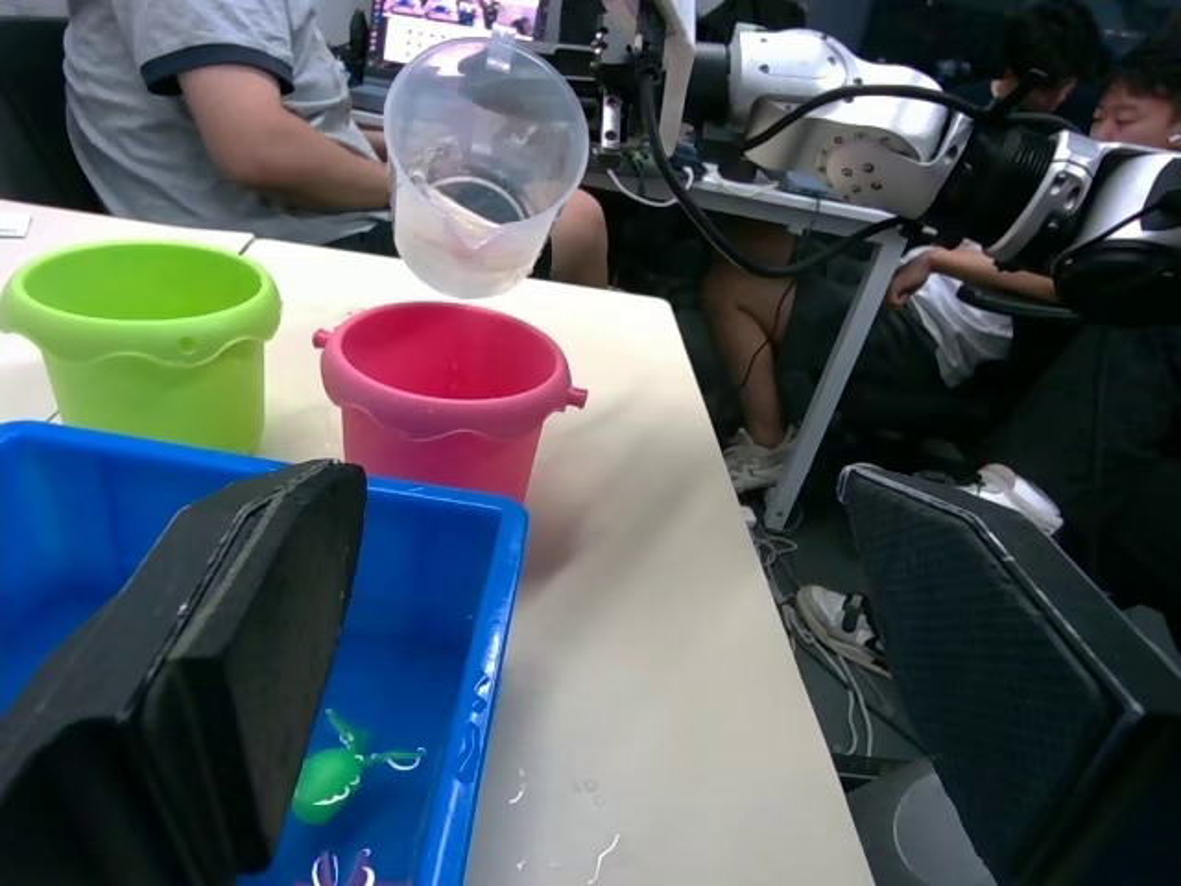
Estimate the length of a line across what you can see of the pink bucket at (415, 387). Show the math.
True size ≈ 10.4 cm
Endpoints: (321, 371), (552, 412)
Apparent size = √((552 - 321)² + (412 - 371)²) = 235 px
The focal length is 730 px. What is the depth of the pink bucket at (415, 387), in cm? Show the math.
Depth = focal length × true size / apparent size = 730 × 10.4 / 235 = 32.3 cm
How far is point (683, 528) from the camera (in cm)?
43.0
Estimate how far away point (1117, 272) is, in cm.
32.2
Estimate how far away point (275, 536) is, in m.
0.070
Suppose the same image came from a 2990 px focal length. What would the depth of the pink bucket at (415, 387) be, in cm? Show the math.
Depth = focal length × true size / apparent size = 2990 × 10.4 / 235 = 132.3 cm
